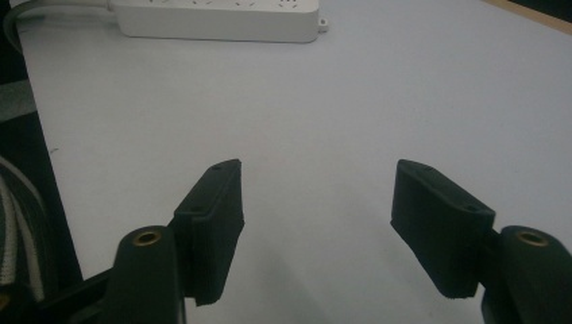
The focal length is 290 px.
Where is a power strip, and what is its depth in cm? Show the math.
Pixel: (256, 20)
Edges: (119, 21), (327, 21)
Size in pixels = 327 - 119 = 208 px
Physical size ≈ 20.9 cm
Depth = focal length × physical size / size in pixels = 290 × 20.9 / 208 = 29.1 cm
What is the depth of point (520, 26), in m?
0.343
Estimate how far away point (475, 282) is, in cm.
7.4
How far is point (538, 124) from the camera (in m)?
0.228
